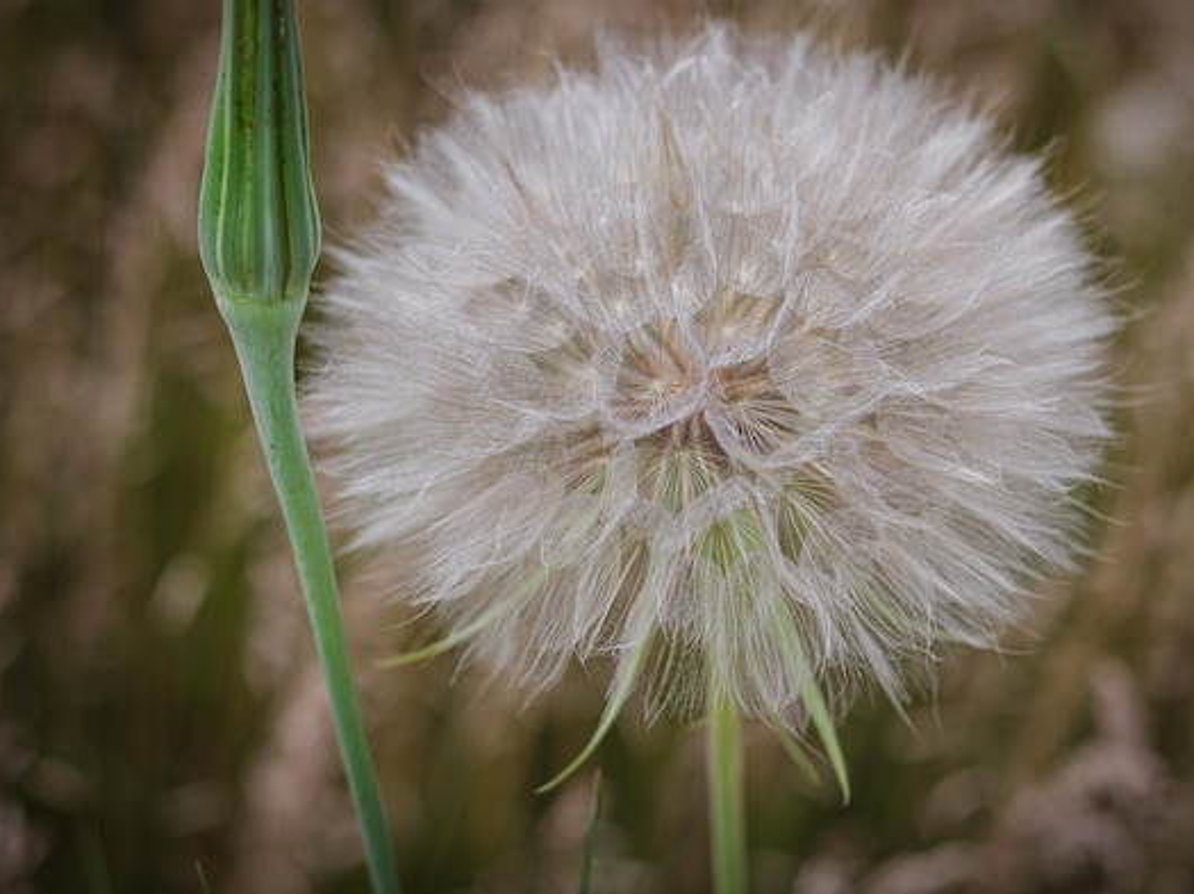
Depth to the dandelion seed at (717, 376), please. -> around 24 cm
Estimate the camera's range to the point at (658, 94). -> around 26 cm
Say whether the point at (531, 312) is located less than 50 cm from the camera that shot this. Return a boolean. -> true
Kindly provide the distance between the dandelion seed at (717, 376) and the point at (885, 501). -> around 2 cm
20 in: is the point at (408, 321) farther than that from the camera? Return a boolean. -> false
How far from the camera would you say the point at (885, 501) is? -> around 24 cm
